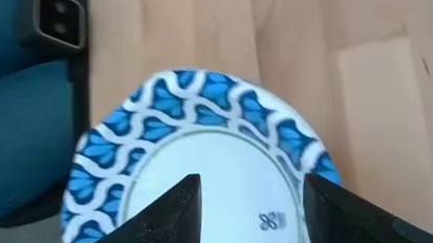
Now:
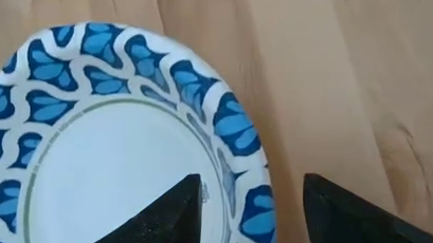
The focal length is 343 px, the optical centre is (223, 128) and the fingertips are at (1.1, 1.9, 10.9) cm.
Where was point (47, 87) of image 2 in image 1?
[161, 115]
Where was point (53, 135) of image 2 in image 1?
[154, 151]
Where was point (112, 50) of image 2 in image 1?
[226, 98]
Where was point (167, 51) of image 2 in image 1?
[275, 108]
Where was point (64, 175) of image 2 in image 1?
[159, 186]
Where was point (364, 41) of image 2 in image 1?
out of view
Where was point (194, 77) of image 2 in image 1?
[296, 134]
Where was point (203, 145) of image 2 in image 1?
[288, 183]
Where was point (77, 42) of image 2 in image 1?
[197, 87]
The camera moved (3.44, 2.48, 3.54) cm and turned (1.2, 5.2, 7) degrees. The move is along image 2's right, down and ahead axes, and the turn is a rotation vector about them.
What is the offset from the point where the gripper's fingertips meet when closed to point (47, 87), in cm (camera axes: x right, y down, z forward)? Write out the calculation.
Match in image 1: (161, 115)
Lens distortion: small
With the camera's turn undone = (161, 115) rotated by (-1.2, -5.2, -7) degrees = (128, 132)
Parallax in x = 128 - 47 = 81 px
Pixels from centre = 128 - 223 = -95 px
Depth = (focal length * move right - pixels from centre * move ahead) / parallax = (343 * 3.44 - (-95) * 3.54) / 81 = (1179.92 - (-336.3)) / 81 = 1516.22 / 81 = 18.7 cm
Right of the camera = (x - centre x) * depth / focal length = (47 - 223) * 18.7 / 343 = -9.6 cm
Down from the camera = (y - centre y) * depth / focal length = (87 - 128) * 18.7 / 343 = -2.2 cm
Offset = (right, down, depth) - fingertips = (-9.6, -2.2, 18.7) - (1.1, 1.9, 10.9) = (-10.7, -4.1, 7.8) cm
Would closing now pinch that exact spot? no
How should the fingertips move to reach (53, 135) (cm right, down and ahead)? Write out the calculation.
Match in image 1: (154, 151)
Lens distortion: small
With the camera's turn undone = (154, 151) rotated by (-1.2, -5.2, -7) degrees = (125, 169)
Parallax in x = 125 - 53 = 72 px
Pixels from centre = 125 - 223 = -98 px
Depth = (focal length * move right - pixels from centre * move ahead) / parallax = (343 * 3.44 - (-98) * 3.54) / 72 = (1179.92 - (-346.92)) / 72 = 1526.84 / 72 = 21.2 cm
Right of the camera = (x - centre x) * depth / focal length = (53 - 223) * 21.2 / 343 = -10.5 cm
Down from the camera = (y - centre y) * depth / focal length = (135 - 128) * 21.2 / 343 = 0.4 cm
Offset = (right, down, depth) - fingertips = (-10.5, 0.4, 21.2) - (1.1, 1.9, 10.9) = (-11.6, -1.5, 10.3) cm
Would closing now pinch that exact spot? no
